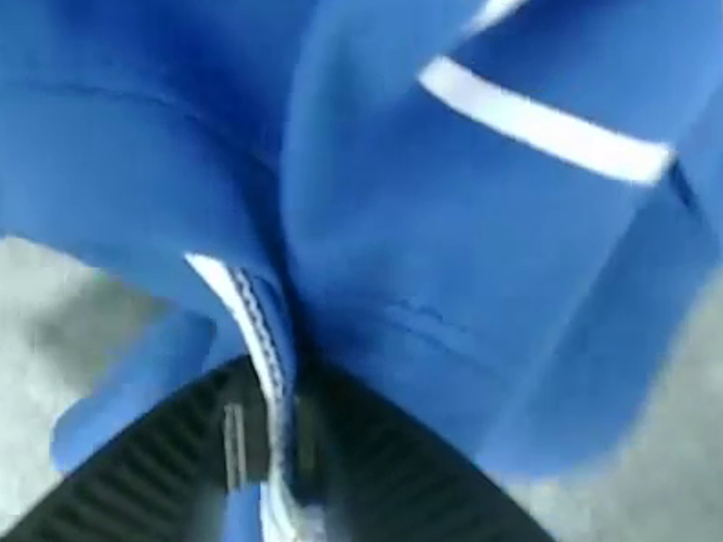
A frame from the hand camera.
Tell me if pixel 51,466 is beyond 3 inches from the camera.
yep
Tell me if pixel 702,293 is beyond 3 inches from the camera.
yep
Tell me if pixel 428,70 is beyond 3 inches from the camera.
yep
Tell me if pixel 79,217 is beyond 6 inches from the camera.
nope
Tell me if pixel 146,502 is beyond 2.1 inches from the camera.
yep
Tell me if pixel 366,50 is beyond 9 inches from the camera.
nope
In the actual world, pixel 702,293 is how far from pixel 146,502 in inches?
4.9 inches
